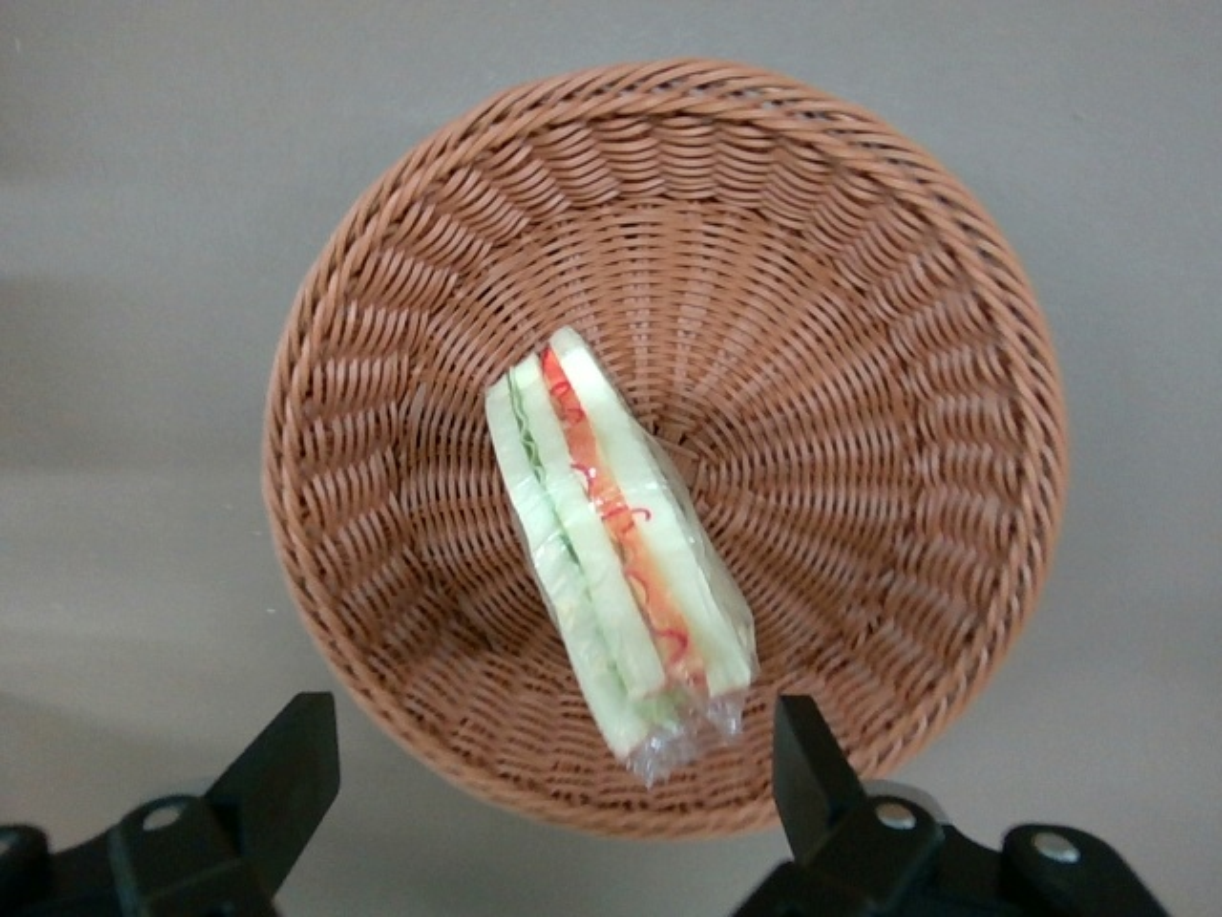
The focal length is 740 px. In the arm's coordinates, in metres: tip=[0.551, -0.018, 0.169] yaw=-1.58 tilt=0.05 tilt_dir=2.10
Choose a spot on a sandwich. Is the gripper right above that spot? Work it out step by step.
Sandwich: at (615, 553)
Spot straight below the gripper: (586, 593)
Error right in the image ≈ 0.009 m
Error up in the image ≈ 0.011 m
Image right, in the arm's axes = (cos(yaw), sin(yaw)) = (cos(-1.58), sin(-1.58)) = (-0.009, -1.000)
Image up, in the arm's axes = (-sin(yaw), cos(yaw)) = (1.000, -0.009)
Move = error right × image right + error up × image up = 0.009 × (-0.009, -1.000) + 0.011 × (1.000, -0.009) = (0.011, -0.009) m
Target = tip + move = (0.551, -0.018) + (0.011, -0.009) = (0.562, -0.027) m
Distance to move = √(0.011² + (-0.009)²) = 0.014 m
Lined up (within 0.02 m)? 0.014 < 0.02, so yes
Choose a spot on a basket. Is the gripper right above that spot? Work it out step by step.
Basket: at (862, 344)
Spot straight below the gripper: (586, 593)
Error right in the image ≈ 0.105 m
Error up in the image ≈ 0.072 m
Image right, in the arm's axes = (cos(yaw), sin(yaw)) = (cos(-1.58), sin(-1.58)) = (-0.009, -1.000)
Image up, in the arm's axes = (-sin(yaw), cos(yaw)) = (1.000, -0.009)
Move = error right × image right + error up × image up = 0.105 × (-0.009, -1.000) + 0.072 × (1.000, -0.009) = (0.071, -0.106) m
Target = tip + move = (0.551, -0.018) + (0.071, -0.106) = (0.622, -0.124) m
Distance to move = √(0.071² + (-0.106)²) = 0.128 m
Lined up (within 0.02 m)? 0.128 ≥ 0.02, so no
